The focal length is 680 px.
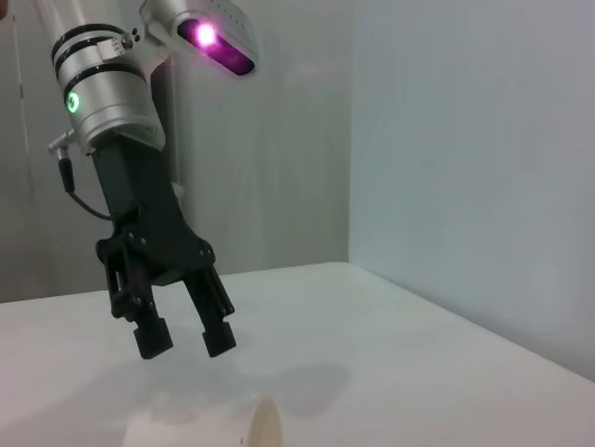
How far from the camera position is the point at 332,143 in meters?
1.332

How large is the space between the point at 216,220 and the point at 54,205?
0.497m

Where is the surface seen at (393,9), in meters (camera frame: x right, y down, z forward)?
(0.114, -0.256, 0.824)

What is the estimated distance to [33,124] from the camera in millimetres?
1930

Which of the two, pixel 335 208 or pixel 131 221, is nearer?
pixel 131 221

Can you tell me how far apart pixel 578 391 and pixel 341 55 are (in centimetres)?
84.2

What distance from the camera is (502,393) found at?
22.94 inches

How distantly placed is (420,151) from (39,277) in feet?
5.034

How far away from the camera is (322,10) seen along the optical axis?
1318mm

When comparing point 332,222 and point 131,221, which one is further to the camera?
point 332,222

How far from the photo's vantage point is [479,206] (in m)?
0.729

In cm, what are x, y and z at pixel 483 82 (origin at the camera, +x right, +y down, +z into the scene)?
(19.1, -14.5, 70.7)

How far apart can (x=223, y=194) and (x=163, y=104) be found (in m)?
0.471

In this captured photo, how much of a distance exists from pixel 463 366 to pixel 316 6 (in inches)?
35.50

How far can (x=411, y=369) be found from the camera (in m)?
0.626

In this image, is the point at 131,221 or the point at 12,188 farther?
the point at 12,188

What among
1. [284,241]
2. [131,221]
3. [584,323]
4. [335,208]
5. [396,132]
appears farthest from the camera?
[284,241]

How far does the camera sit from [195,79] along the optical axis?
1923mm

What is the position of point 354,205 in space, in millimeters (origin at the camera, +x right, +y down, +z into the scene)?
(79, -25, 934)

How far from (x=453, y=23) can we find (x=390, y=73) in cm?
12.0

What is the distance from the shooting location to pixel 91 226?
205.7cm

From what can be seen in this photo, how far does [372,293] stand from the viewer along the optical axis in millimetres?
837

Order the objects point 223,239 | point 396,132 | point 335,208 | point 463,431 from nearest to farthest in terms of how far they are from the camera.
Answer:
point 463,431
point 396,132
point 335,208
point 223,239
